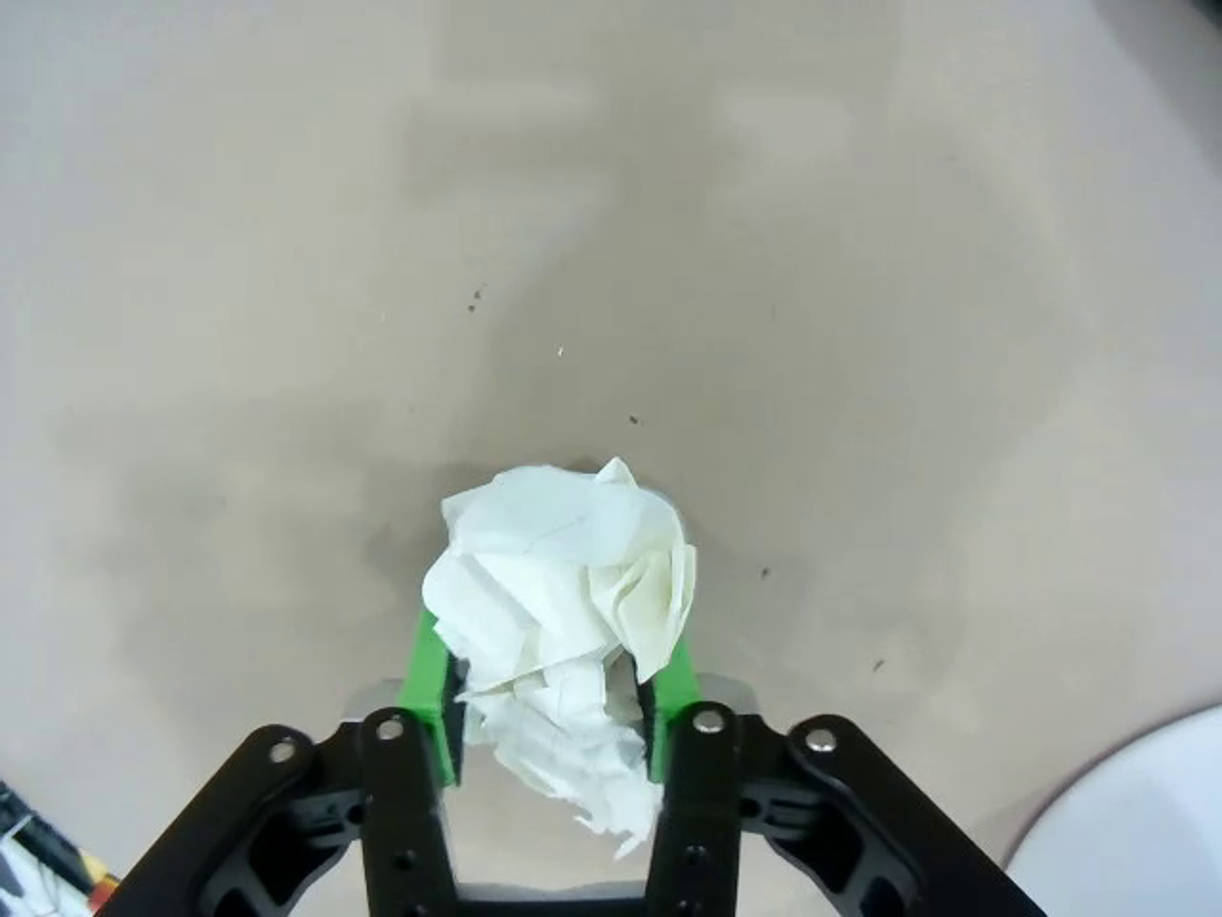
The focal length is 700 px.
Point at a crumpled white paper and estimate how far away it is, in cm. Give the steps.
Pixel: (562, 575)
Opposite edges: (435, 628), (666, 666)
Size in pixels = sqrt((666 - 435)**2 + (666 - 628)**2) = 234 px
Real size ~ 4.3 cm
Distance = focal length * real size / size in pixels = 700 * 4.3 / 234 = 12.9 cm
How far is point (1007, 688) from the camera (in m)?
0.16
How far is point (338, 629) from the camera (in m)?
0.16
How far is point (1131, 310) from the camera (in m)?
0.11
